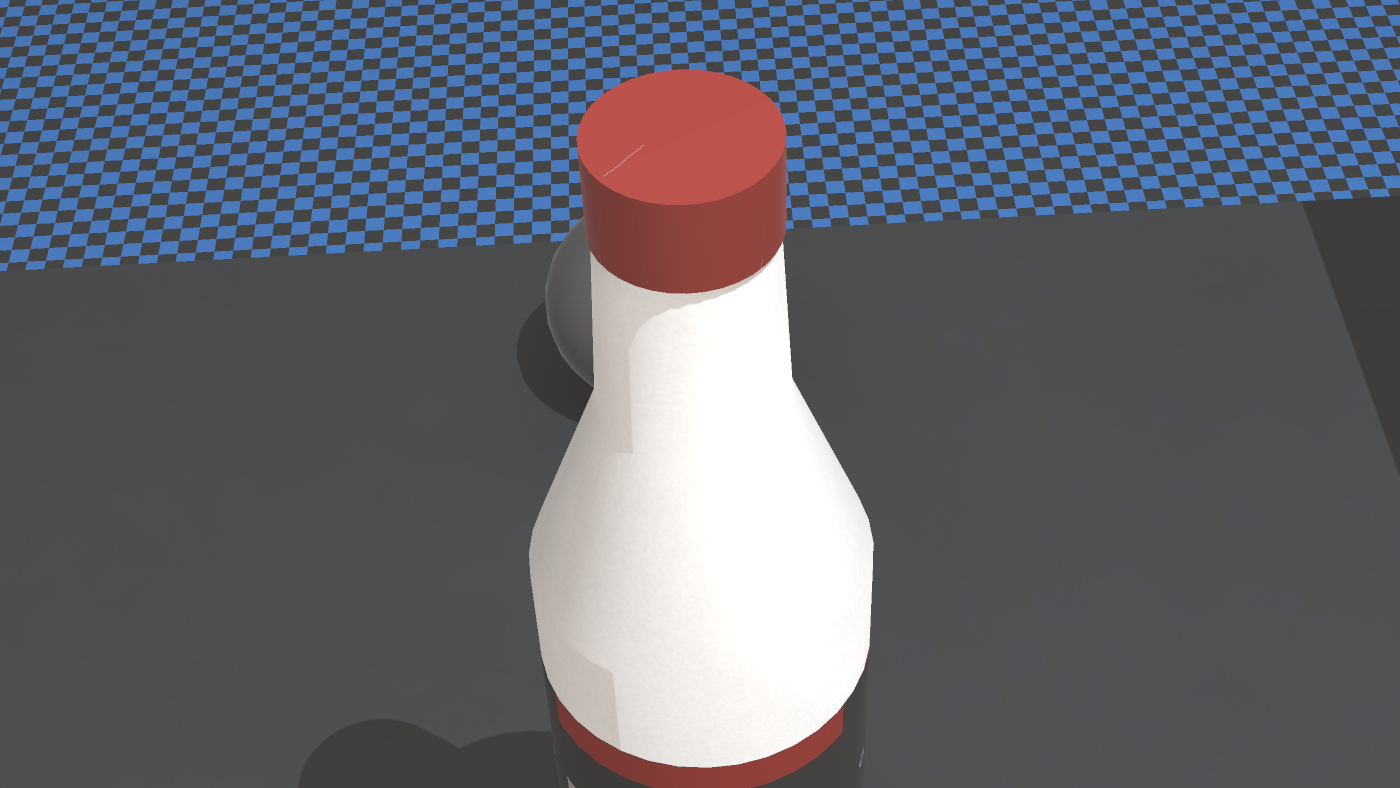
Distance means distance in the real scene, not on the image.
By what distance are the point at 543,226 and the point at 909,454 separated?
1192 mm

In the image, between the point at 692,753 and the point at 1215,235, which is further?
the point at 1215,235

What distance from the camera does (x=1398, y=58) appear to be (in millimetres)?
1856

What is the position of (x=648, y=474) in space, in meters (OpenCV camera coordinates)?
(-0.008, 0.013, 0.339)

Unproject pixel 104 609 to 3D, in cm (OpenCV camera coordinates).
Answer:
(-15.1, 5.4, 54.6)

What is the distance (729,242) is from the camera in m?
0.30

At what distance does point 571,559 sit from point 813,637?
42mm

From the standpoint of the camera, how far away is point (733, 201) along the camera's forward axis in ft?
0.98

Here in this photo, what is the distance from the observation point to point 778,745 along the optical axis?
0.37 m

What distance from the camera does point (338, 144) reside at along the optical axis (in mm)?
1820

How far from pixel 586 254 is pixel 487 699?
0.383 feet

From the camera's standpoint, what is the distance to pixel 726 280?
310mm

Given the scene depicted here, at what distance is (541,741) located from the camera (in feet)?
1.69

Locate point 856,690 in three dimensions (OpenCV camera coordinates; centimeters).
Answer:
(2.8, 5.3, 38.4)

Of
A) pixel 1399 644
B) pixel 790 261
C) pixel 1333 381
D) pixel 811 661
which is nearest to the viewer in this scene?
pixel 811 661

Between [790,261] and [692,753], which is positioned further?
[790,261]

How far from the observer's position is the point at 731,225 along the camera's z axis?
303mm

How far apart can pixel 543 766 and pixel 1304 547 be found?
0.20 m

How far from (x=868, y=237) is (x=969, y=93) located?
124.0 centimetres

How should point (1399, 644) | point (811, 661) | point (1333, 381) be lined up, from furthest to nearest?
point (1333, 381), point (1399, 644), point (811, 661)

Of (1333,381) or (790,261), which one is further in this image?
(790,261)

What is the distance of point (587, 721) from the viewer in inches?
14.82

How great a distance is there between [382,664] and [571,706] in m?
0.16
